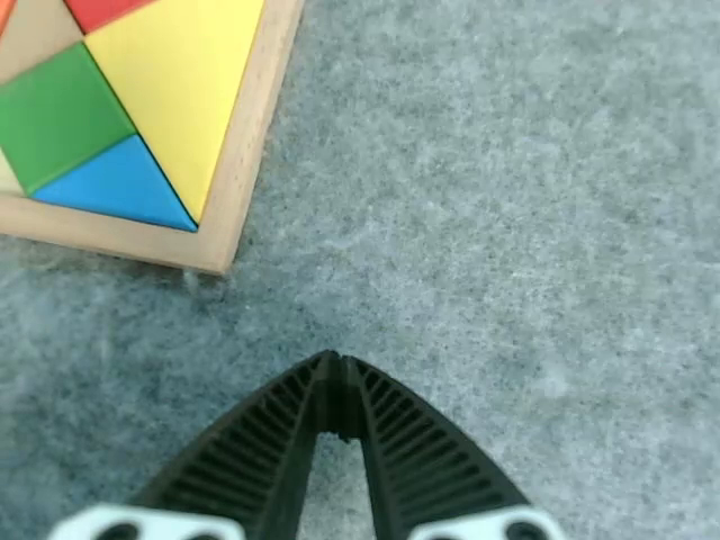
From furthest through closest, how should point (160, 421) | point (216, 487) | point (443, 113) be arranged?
point (443, 113), point (160, 421), point (216, 487)

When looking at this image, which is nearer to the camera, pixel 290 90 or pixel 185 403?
pixel 185 403

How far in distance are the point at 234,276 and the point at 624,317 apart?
112 millimetres

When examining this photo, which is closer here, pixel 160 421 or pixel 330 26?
pixel 160 421

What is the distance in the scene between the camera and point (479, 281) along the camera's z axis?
0.15m

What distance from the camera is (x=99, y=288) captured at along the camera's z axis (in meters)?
0.14

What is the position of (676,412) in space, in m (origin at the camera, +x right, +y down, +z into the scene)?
(0.084, 0.039, 0.140)

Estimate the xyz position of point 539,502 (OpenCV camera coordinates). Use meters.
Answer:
(0.044, 0.061, 0.134)

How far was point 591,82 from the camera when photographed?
161 mm

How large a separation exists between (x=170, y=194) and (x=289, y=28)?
0.206ft

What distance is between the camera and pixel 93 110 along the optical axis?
0.15 meters

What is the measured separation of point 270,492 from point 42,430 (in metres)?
0.09

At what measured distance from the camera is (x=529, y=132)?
0.515ft

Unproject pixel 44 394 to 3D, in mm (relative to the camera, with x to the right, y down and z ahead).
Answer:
(-88, 33, 137)

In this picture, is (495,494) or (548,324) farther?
(548,324)

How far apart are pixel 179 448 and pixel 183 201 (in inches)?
2.63

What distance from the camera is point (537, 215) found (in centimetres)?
15.1

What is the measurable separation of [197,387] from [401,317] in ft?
0.19

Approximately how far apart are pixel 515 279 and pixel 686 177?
0.206 ft

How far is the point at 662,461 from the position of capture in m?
0.14

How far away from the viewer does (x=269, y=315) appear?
0.14 meters

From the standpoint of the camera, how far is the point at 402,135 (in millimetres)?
156

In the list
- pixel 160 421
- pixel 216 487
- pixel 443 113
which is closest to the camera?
pixel 216 487
